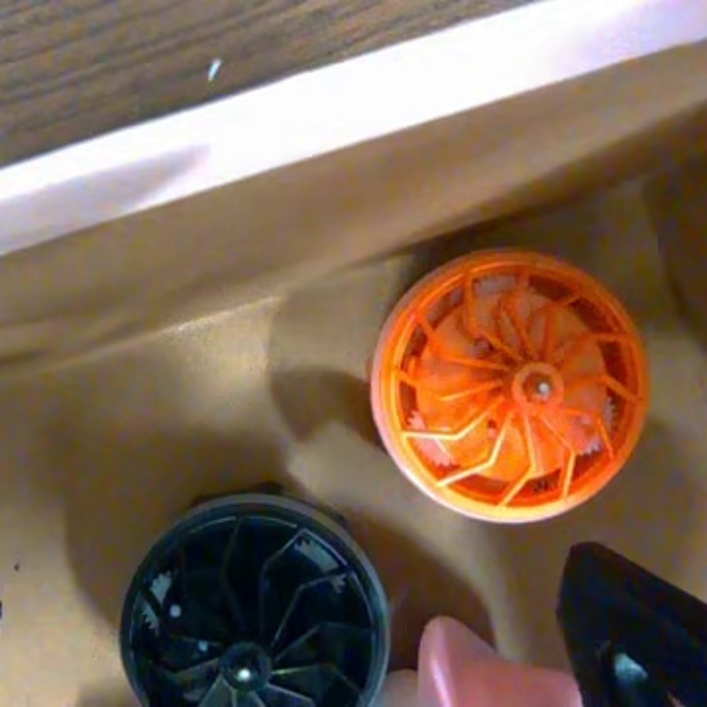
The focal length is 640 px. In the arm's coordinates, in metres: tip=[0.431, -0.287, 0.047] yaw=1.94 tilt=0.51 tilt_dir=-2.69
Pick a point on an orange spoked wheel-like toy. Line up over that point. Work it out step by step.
Orange spoked wheel-like toy: pixel (509, 364)
Going straight down, the gripper lands at: (283, 541)
Offset right in the picture ~ 0.042 m
Offset up in the picture ~ 0.034 m
Picture right, in the arm's axes = (cos(yaw), sin(yaw)) = (cos(1.94), sin(1.94)) = (-0.361, 0.933)
Picture up, in the arm's axes = (-sin(yaw), cos(yaw)) = (-0.933, -0.361)
Move = offset right * picture right + offset up * picture up = 0.042 * (-0.361, 0.933) + 0.034 * (-0.933, -0.361) = (-0.047, 0.027) m
New position = tip + move = (0.431, -0.287) + (-0.047, 0.027) = (0.384, -0.260) m
Length of the move = sqrt((-0.047)**2 + 0.027**2) = 0.054 m
Lined up already (within 0.02 m)? 0.054 >= 0.02, so no
